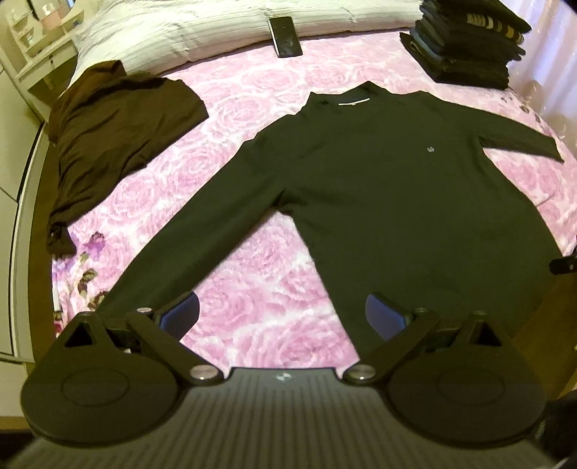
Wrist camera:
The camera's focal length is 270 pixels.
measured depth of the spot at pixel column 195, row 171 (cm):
49.1
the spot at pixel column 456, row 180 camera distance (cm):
47.7
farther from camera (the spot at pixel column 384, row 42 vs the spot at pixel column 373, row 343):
spot at pixel column 384, row 42
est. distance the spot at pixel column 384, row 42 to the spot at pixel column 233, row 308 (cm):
102.5
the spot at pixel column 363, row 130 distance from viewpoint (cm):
51.8
